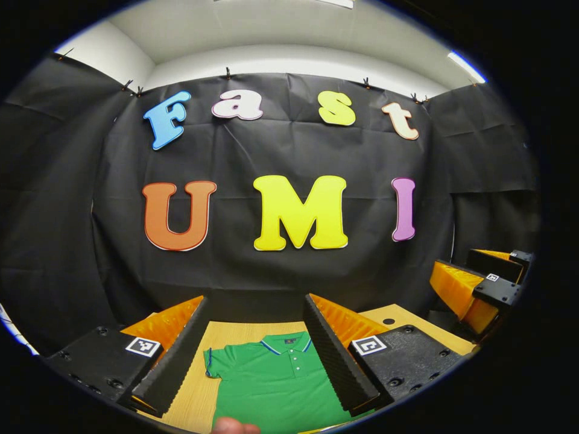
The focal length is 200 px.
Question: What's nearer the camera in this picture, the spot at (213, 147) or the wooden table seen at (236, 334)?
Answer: wooden table seen at (236, 334)

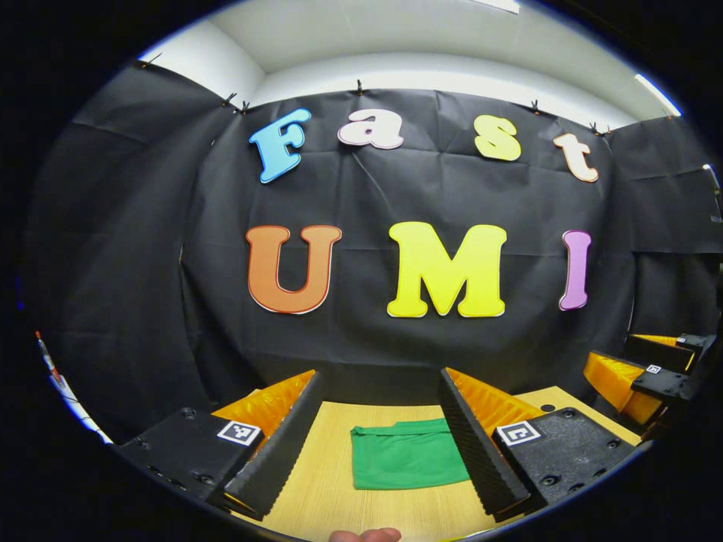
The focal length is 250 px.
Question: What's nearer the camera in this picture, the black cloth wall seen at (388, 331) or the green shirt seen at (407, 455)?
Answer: green shirt

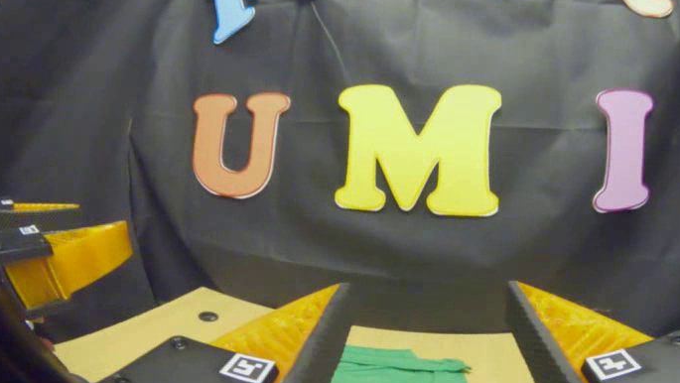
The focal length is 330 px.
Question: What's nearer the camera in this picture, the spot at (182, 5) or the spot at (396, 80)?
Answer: spot at (396, 80)

